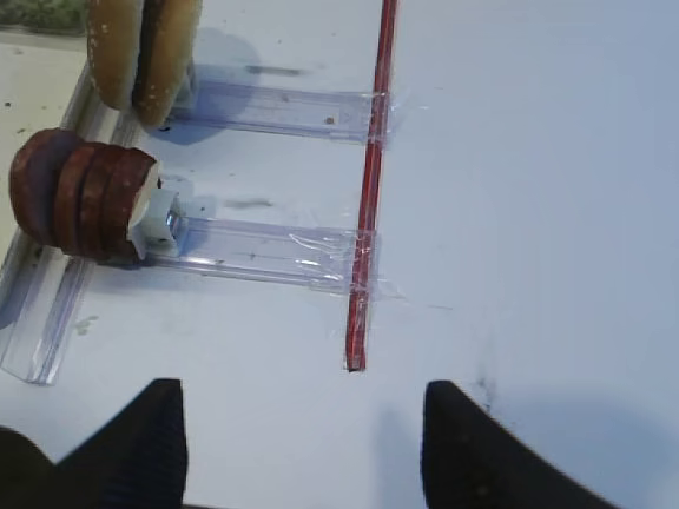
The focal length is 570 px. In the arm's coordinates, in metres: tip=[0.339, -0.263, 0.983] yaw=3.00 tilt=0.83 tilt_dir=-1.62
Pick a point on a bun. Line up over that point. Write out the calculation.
Bun: pixel (114, 20)
Going straight down, the gripper lands at: (335, 491)
Error right in the picture ≈ -0.106 m
Error up in the picture ≈ 0.220 m
Picture right, in the arm's axes = (cos(yaw), sin(yaw)) = (cos(3.00), sin(3.00)) = (-0.990, 0.141)
Picture up, in the arm's axes = (-sin(yaw), cos(yaw)) = (-0.141, -0.990)
Move = error right × picture right + error up × picture up = -0.106 × (-0.990, 0.141) + 0.220 × (-0.141, -0.990) = (0.074, -0.233) m
New position = tip + move = (0.339, -0.263) + (0.074, -0.233) = (0.413, -0.496) m
Length of the move = √(0.074² + (-0.233)²) = 0.244 m
Already lined up (within 0.02 m)? 0.244 ≥ 0.02, so no
